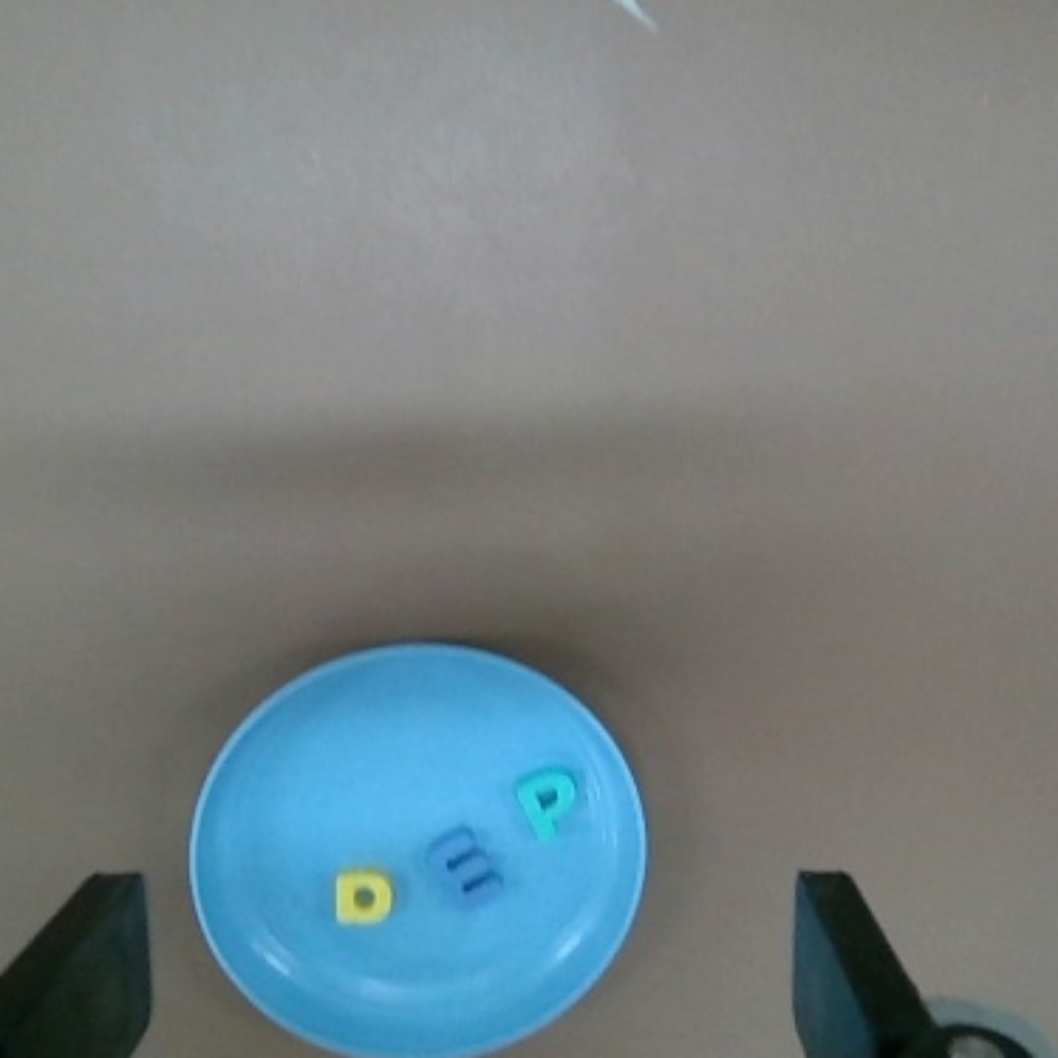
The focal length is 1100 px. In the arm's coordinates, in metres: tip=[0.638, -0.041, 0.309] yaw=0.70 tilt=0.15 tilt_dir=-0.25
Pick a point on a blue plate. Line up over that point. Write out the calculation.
Blue plate: pixel (417, 850)
Where the gripper would land: (456, 476)
Offset right in the picture ≈ -0.023 m
Offset up in the picture ≈ -0.172 m
Picture right, in the arm's axes = (cos(yaw), sin(yaw)) = (cos(0.70), sin(0.70)) = (0.765, 0.644)
Picture up, in the arm's axes = (-sin(yaw), cos(yaw)) = (-0.644, 0.765)
Move = offset right × picture right + offset up × picture up = -0.023 × (0.765, 0.644) + (-0.172) × (-0.644, 0.765) = (0.093, -0.146) m
Target = tip + move = (0.638, -0.041) + (0.093, -0.146) = (0.731, -0.187) m
Distance to move = √(0.093² + (-0.146)²) = 0.173 m
Already lined up (within 0.02 m)? 0.173 ≥ 0.02, so no
